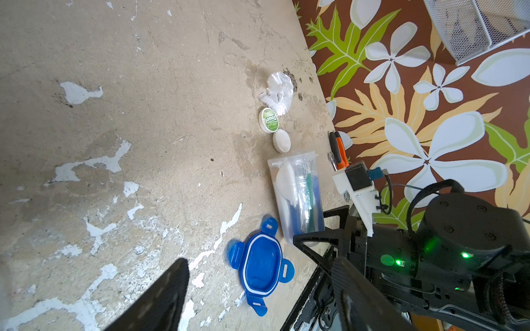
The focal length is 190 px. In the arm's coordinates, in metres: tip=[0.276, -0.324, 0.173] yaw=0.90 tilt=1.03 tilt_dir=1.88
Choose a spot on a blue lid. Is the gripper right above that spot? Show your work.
Blue lid: at (256, 258)
Where the gripper would land: (165, 248)
Error right in the image: about 0.133 m
Error up in the image: about -0.021 m
Image right, in the arm's axes = (cos(yaw), sin(yaw)) = (cos(0.90), sin(0.90)) = (0.622, 0.783)
Image up, in the arm's axes = (-sin(yaw), cos(yaw)) = (-0.783, 0.622)
Move = error right * image right + error up * image up = 0.133 * (0.622, 0.783) + (-0.021) * (-0.783, 0.622) = (0.099, 0.091) m
Target = tip + move = (0.276, -0.324) + (0.099, 0.091) = (0.375, -0.233) m
Distance to move = sqrt(0.099^2 + 0.091^2) = 0.134 m
Lined up (within 0.02 m)? 0.134 >= 0.02, so no
